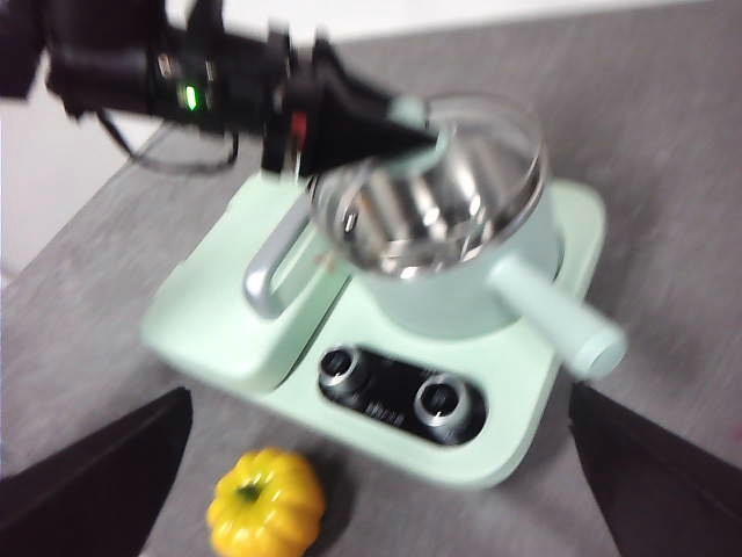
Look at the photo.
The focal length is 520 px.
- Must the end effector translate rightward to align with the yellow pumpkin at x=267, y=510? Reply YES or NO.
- NO
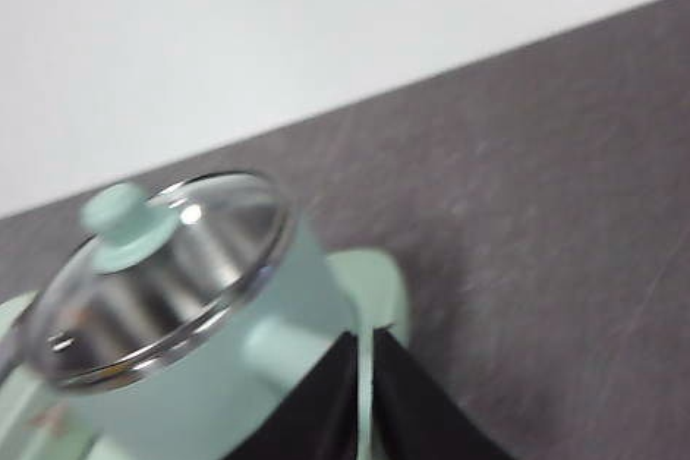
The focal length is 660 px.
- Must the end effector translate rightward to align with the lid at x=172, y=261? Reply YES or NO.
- NO
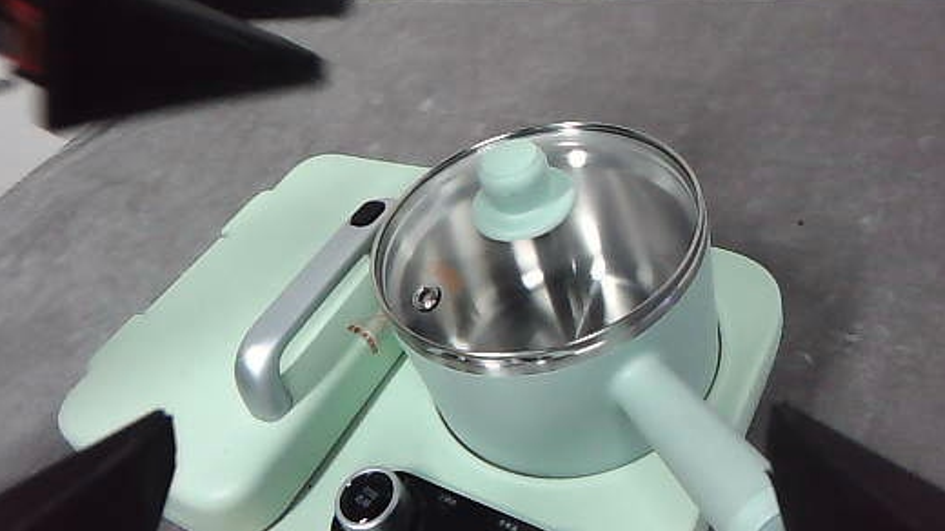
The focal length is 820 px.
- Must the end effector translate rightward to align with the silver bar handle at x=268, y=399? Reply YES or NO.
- NO
